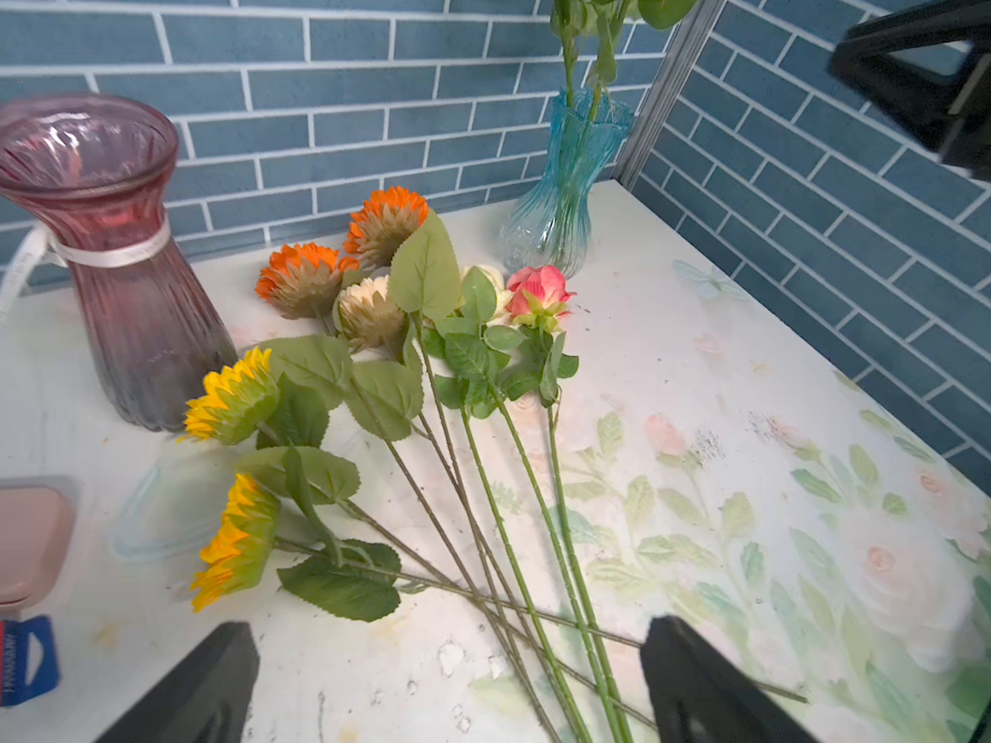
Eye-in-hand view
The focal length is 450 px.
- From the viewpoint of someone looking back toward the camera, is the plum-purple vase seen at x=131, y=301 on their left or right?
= right
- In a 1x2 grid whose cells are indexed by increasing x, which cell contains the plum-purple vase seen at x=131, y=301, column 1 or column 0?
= column 0
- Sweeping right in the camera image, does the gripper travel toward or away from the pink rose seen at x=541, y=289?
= toward
